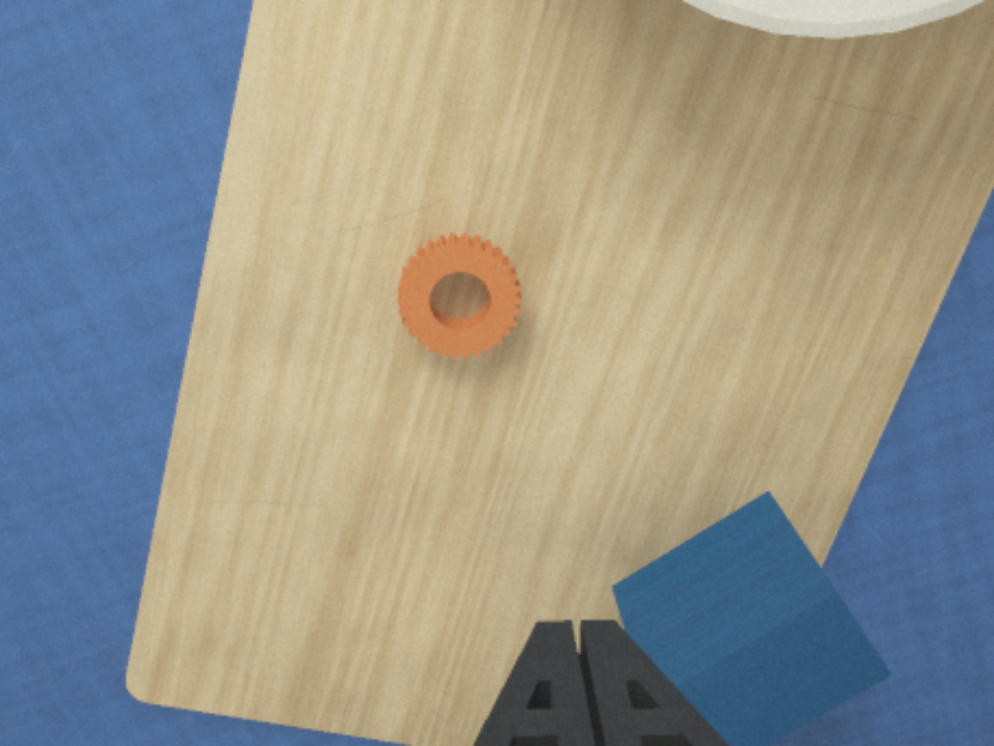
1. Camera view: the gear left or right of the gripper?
Left
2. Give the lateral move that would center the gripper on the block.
Right 56 millimetres
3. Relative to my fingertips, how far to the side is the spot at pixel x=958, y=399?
Right 129 millimetres
